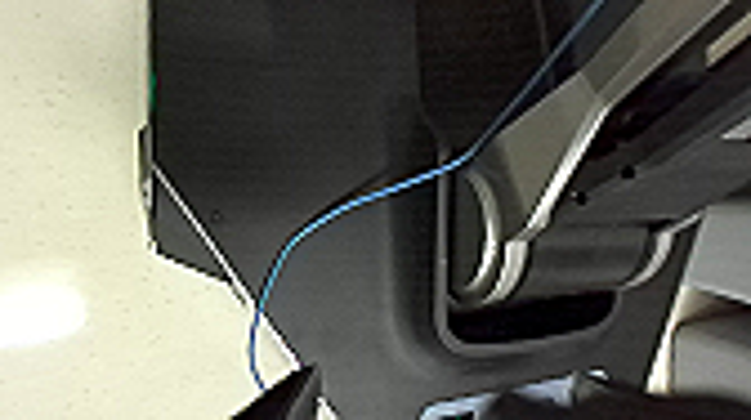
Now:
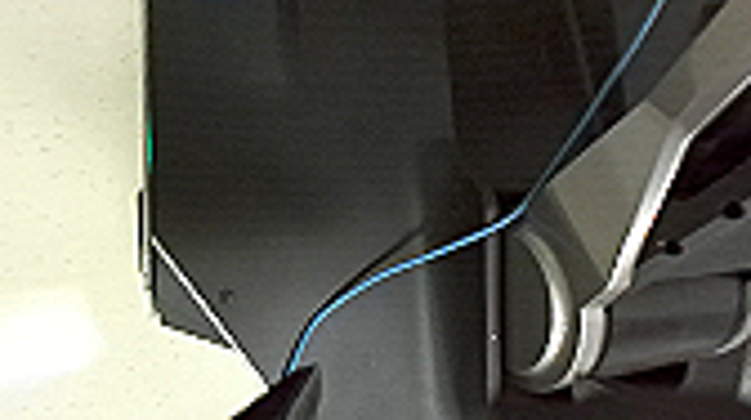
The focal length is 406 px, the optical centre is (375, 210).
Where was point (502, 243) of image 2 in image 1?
[452, 182]
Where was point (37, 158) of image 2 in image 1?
[42, 110]
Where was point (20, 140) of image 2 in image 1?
[26, 93]
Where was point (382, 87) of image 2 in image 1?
[357, 47]
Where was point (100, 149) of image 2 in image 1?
[101, 105]
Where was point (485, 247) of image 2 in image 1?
[437, 185]
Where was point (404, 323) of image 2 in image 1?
[368, 250]
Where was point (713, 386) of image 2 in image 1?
[630, 315]
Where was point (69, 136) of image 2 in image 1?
[72, 91]
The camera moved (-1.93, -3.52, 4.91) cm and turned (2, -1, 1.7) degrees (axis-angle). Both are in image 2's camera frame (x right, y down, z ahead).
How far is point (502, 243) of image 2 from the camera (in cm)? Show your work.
In image 1: (452, 182)
Lens distortion: small
Corrected for the turn = (452, 182) rotated by (-2, 1, -1.7) degrees = (459, 194)
Parallax in y = 194 - 243 = -49 px
Pixels from centre = 194 - 210 = -16 px
Depth = (focal length * move down - pixels from centre * move ahead) / parallax = (406 * (-3.52) - (-16) * 4.91) / (-49) = (-1429.12 - (-78.56)) / (-49) = -1350.56 / (-49) = 27.6 cm
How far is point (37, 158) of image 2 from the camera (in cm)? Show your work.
In image 1: (42, 110)
Lens distortion: small
Corrected for the turn = (42, 110) rotated by (-2, 1, -1.7) degrees = (54, 136)
Parallax in y = 136 - 158 = -22 px
Pixels from centre = 136 - 210 = -74 px
Depth = (focal length * move down - pixels from centre * move ahead) / parallax = (406 * (-3.52) - (-74) * 4.91) / (-22) = (-1429.12 - (-363.34)) / (-22) = -1065.78 / (-22) = 48.4 cm
